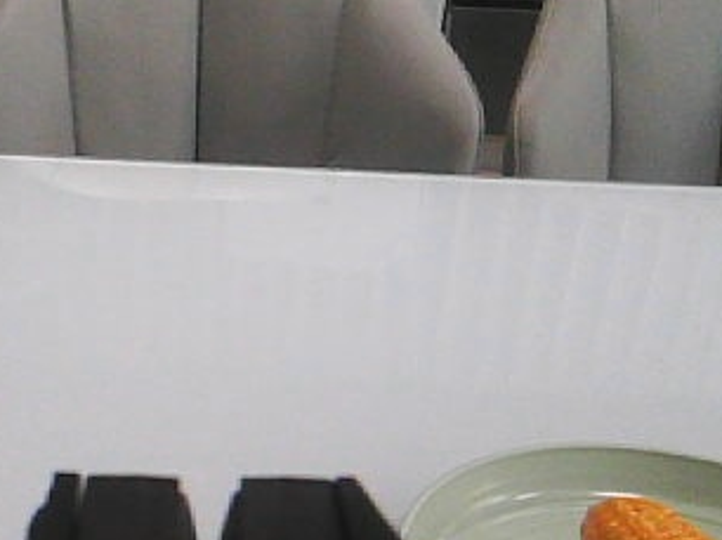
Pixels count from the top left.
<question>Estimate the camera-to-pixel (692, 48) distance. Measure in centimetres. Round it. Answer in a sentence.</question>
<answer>In camera coordinates, pixel (692, 48) has a depth of 121 centimetres.</answer>
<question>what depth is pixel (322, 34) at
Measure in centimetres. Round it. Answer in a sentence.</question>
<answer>The distance from the camera to pixel (322, 34) is 112 centimetres.</answer>
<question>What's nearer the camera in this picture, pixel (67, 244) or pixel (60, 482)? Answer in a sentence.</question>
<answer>Comparing pixel (67, 244) with pixel (60, 482), the nearer to the camera is pixel (60, 482).</answer>
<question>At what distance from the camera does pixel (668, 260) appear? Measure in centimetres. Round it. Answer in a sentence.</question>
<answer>Seen from the camera, pixel (668, 260) lies at a depth of 77 centimetres.</answer>
